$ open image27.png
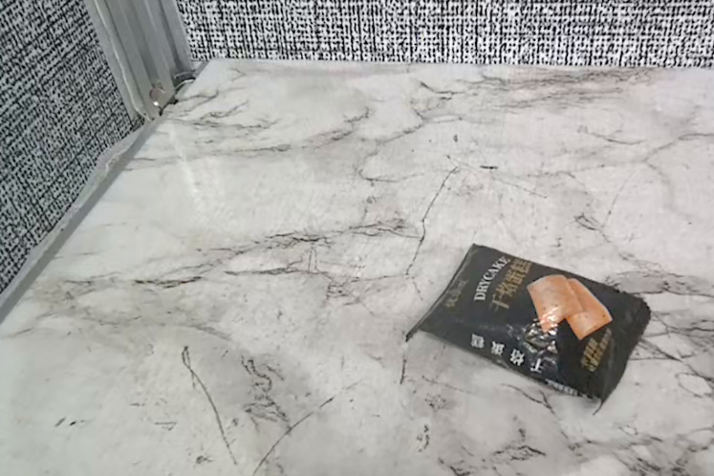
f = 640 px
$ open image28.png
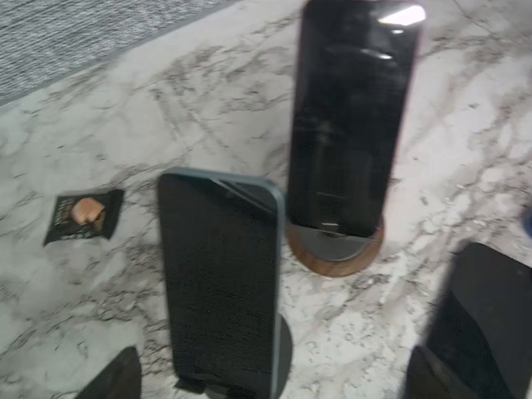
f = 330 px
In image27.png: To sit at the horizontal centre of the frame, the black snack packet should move left.
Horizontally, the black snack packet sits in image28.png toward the left.
